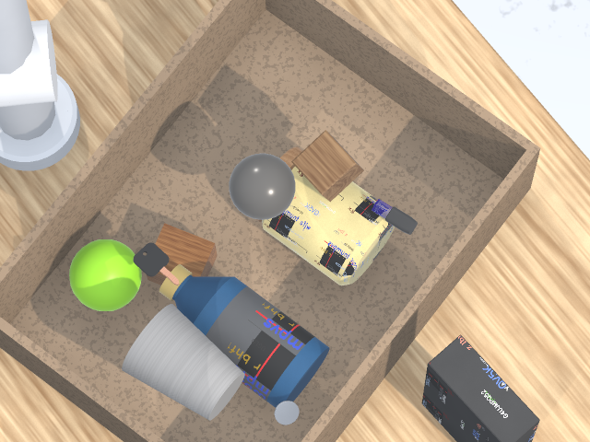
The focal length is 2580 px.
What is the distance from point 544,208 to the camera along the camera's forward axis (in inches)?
90.44

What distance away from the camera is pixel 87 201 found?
2.236 meters

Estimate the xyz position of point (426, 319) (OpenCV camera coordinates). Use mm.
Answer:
(115, 86, 2250)

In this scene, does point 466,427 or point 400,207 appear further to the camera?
point 400,207

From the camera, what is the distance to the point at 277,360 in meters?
2.172

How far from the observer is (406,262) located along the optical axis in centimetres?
228.3

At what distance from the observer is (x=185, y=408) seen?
2.250m

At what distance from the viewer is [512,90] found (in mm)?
2328

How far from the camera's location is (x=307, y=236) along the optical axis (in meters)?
2.220

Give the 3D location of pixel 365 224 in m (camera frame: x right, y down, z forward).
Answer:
(0.060, 0.003, 2.211)

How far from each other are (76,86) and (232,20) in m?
0.165

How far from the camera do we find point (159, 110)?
2.254m

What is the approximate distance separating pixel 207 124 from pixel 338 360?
0.247 m

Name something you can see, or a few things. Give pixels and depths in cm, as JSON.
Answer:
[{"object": "key", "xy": [154, 261], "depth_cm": 220.9}, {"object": "plug", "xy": [395, 216], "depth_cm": 220.5}]

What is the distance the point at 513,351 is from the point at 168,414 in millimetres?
308

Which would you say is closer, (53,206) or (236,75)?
(53,206)

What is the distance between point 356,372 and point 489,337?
17.8cm
